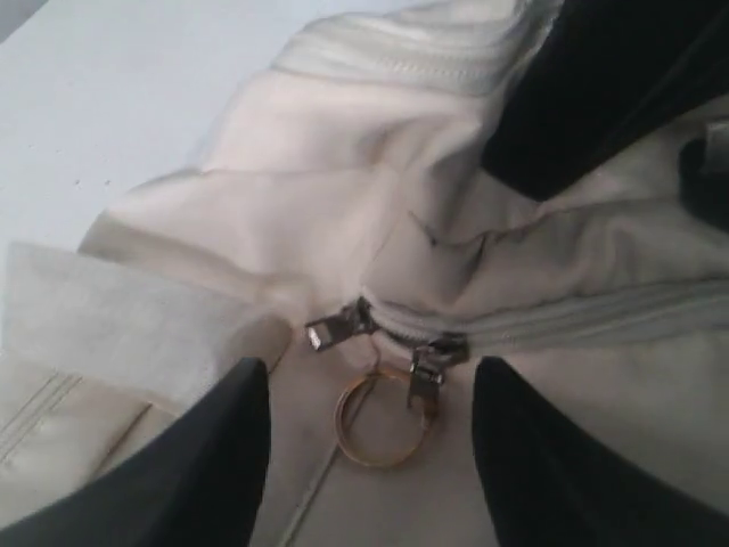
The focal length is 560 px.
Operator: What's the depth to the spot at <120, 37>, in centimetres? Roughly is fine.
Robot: Close to 49 cm.
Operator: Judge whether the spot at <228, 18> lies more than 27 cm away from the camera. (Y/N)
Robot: Y.
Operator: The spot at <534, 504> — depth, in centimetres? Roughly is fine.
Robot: 8 cm or so.
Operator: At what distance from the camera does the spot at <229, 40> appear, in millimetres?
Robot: I'd estimate 447 mm.
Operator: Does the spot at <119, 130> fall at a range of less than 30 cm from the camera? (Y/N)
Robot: N.
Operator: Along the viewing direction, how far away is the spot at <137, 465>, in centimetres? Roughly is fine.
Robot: Looks like 8 cm.
